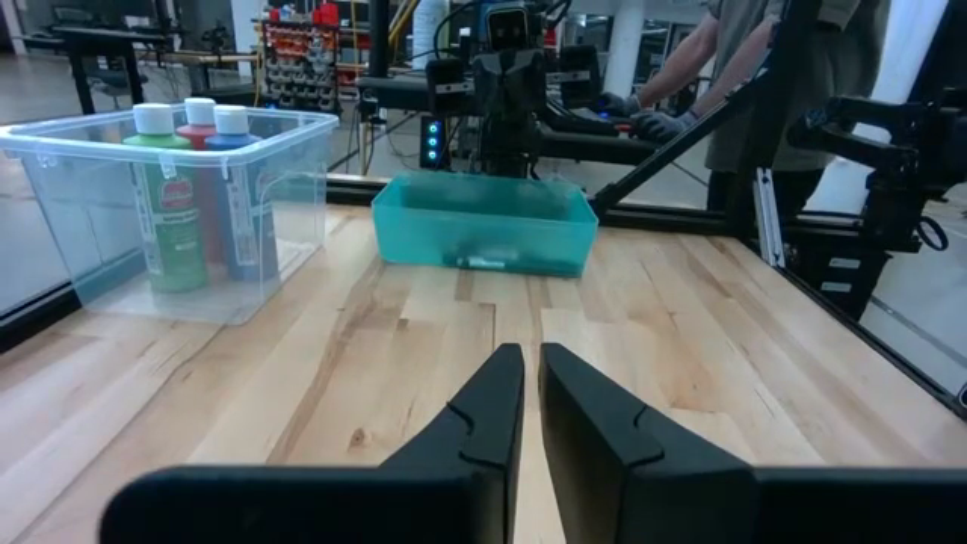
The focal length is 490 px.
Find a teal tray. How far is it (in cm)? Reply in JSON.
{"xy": [458, 219], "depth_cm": 54.1}
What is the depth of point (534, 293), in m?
0.517
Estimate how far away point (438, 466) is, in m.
0.057
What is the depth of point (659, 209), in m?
0.770
